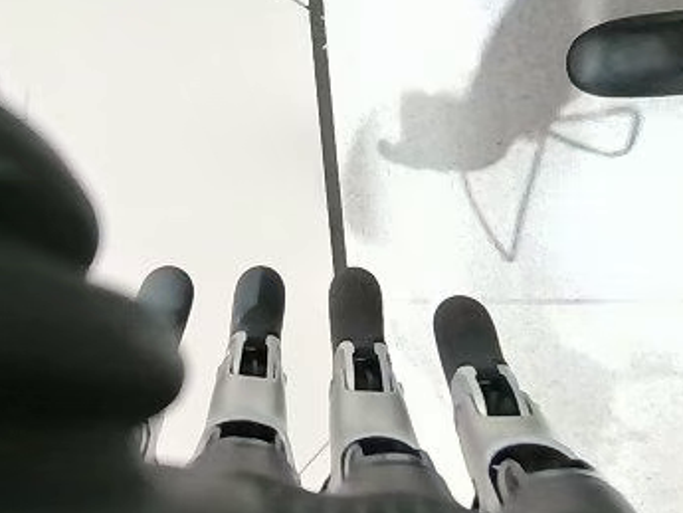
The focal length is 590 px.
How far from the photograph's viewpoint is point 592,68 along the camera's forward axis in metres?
0.57

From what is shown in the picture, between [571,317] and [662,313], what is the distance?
7.3cm

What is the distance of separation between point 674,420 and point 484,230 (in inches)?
9.53

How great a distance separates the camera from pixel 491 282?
2.068ft

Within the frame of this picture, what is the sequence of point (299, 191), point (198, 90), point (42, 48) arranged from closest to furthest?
point (42, 48), point (198, 90), point (299, 191)

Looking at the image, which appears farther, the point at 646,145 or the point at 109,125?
the point at 646,145

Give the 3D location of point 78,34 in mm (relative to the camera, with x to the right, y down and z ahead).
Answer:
(-135, -115, 289)

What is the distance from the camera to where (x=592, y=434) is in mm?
610

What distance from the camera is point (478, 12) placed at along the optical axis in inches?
24.20

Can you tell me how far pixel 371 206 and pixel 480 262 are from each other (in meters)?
0.13

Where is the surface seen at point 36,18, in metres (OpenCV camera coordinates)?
(-0.144, -0.113, 0.263)

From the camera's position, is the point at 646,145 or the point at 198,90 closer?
the point at 198,90

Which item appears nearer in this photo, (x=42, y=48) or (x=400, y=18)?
(x=42, y=48)

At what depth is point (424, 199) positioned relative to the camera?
0.64 meters

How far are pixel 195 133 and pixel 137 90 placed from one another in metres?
0.06

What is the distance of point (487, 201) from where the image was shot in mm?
624

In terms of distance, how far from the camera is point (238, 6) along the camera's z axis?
0.45 m

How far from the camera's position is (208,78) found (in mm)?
407

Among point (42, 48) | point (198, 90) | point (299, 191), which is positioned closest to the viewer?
point (42, 48)

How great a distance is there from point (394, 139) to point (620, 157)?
0.21 meters

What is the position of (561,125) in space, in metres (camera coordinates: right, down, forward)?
(0.204, -0.123, 0.601)

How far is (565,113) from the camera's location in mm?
599

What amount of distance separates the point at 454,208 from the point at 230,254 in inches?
11.42
